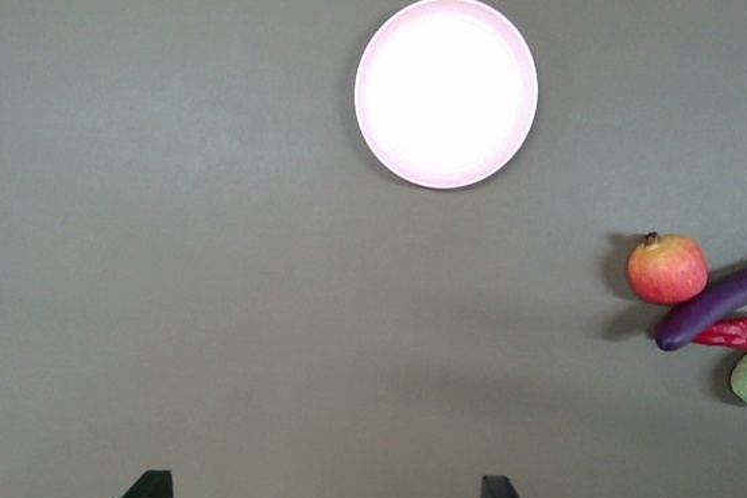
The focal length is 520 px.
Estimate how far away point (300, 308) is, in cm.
63.2
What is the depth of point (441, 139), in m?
0.589
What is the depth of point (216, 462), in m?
0.668
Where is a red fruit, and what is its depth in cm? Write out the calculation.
Position in the image: (669, 271)
Edges: (664, 304), (671, 236)
Size in the image = √((671 − 664)² + (304 − 236)²) = 68 px
Real size ≈ 7.6 cm
Distance = focal length × real size ÷ size in the image = 520 × 7.6 ÷ 68 = 58.1 cm
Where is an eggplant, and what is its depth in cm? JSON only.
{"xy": [684, 323], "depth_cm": 57.6}
